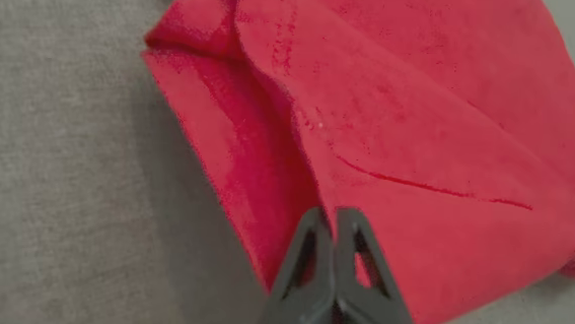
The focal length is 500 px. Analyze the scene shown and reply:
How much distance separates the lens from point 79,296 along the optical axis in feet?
0.444

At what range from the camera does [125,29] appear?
17.3 centimetres

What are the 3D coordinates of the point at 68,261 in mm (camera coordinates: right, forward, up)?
(-57, 137, -26)

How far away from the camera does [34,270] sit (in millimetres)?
132

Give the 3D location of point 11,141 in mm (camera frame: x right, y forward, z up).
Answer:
(-74, 141, 5)

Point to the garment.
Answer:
(408,102)

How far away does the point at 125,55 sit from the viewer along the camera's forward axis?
0.554 ft

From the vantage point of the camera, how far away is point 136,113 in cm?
16.2

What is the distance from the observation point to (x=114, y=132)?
156 mm

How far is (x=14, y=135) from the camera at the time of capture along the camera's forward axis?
0.142 metres

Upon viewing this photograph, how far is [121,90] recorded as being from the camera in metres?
0.163
